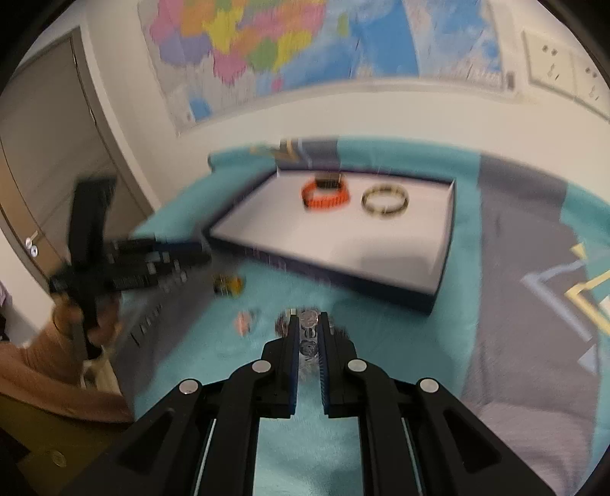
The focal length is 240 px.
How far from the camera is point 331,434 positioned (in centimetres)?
12.8

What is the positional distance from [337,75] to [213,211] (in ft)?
1.09

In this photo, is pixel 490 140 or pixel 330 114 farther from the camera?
pixel 330 114

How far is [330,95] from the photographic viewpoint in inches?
13.35

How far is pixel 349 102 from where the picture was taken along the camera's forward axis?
13.07 inches

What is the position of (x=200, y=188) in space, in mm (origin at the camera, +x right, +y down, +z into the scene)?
(-269, -190, 526)

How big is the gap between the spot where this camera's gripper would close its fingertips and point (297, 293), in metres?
0.10

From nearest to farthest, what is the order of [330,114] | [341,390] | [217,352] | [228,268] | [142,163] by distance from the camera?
[341,390] < [217,352] < [228,268] < [330,114] < [142,163]

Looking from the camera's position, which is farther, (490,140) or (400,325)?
(490,140)

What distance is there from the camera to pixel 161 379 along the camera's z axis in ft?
0.61

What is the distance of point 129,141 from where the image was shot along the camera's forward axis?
0.94 metres

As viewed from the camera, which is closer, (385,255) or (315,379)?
(315,379)

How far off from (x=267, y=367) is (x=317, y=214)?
25.1 centimetres

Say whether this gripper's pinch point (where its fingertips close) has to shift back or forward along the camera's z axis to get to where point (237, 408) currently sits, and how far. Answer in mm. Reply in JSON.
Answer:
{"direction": "back", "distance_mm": 77}

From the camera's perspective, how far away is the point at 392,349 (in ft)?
0.53

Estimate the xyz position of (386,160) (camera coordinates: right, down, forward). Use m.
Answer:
(0.137, -0.178, 0.357)

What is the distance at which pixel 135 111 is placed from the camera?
2.257ft

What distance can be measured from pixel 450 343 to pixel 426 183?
20.9cm

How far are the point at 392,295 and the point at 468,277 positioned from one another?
8.4 centimetres

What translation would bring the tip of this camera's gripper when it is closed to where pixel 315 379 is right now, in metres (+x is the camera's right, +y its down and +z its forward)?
(0.005, 0.050, 0.032)

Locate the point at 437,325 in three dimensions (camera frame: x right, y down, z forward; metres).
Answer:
(0.104, 0.049, 0.162)

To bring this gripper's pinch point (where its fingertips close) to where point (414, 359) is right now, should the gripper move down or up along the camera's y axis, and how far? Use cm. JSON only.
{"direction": "down", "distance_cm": 3.5}

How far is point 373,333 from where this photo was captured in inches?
6.90

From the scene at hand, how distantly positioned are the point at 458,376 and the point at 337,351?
11.6 cm

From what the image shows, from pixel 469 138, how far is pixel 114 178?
47.9 cm

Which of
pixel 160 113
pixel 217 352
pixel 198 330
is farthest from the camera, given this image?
pixel 160 113

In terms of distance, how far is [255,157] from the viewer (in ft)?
1.70
